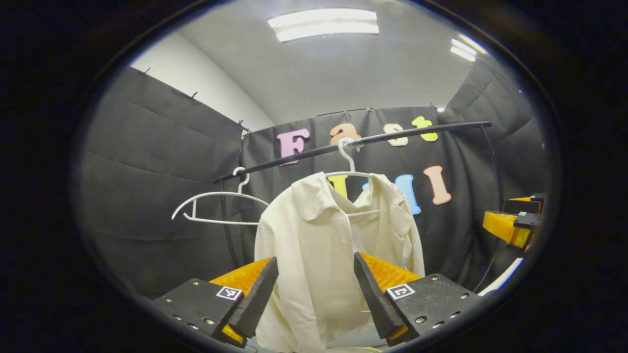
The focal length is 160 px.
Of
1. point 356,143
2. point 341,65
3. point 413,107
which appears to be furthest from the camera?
point 341,65

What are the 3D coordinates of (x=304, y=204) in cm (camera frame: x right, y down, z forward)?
(-1.6, 5.2, 27.9)

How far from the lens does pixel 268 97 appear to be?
2.604 metres

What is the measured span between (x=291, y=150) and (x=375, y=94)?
7.034ft

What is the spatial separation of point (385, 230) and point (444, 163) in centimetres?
90.8

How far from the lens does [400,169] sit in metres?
0.947

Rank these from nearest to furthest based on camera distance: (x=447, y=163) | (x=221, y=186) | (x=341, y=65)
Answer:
(x=221, y=186), (x=447, y=163), (x=341, y=65)

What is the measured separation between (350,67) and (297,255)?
265.8cm

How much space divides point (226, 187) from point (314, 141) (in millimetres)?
794

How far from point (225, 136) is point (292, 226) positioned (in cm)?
128.0

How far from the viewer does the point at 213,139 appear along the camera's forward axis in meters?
1.022

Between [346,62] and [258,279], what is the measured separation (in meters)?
2.669

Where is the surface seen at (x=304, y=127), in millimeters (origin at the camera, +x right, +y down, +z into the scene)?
(-75, -508, 1288)

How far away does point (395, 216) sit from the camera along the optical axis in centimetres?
30.0

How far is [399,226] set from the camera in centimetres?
28.5

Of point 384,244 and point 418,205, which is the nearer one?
point 384,244

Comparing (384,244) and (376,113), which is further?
(376,113)

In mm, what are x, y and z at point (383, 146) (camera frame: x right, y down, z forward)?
(515, -269, 1053)

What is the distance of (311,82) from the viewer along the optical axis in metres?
2.213

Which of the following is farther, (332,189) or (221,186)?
(221,186)

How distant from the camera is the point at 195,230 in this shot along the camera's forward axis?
0.663m

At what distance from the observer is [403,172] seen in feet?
3.059

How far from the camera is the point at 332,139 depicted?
1.198 m
